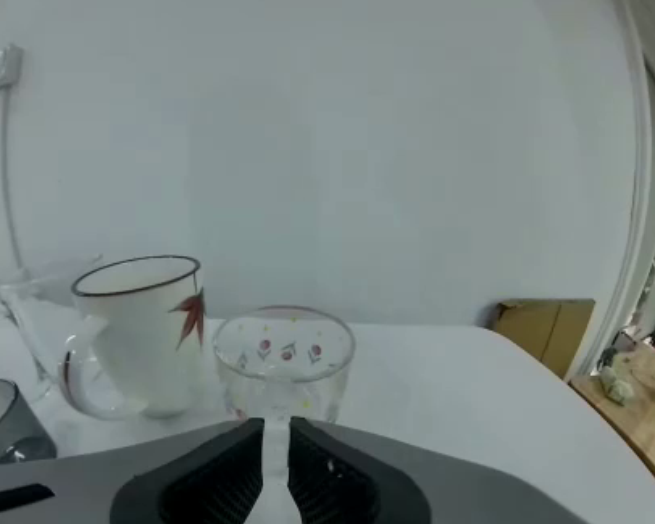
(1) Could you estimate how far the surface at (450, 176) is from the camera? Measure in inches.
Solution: 17.2 inches
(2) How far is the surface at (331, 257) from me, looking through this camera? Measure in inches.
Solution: 16.6 inches
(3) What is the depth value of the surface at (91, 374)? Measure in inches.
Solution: 5.1 inches
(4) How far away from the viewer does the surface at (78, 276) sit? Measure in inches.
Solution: 12.3 inches
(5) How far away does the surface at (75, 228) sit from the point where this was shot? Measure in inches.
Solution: 11.7 inches
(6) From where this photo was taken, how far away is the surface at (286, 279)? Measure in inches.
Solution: 16.2 inches
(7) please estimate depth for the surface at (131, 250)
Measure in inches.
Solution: 13.2 inches
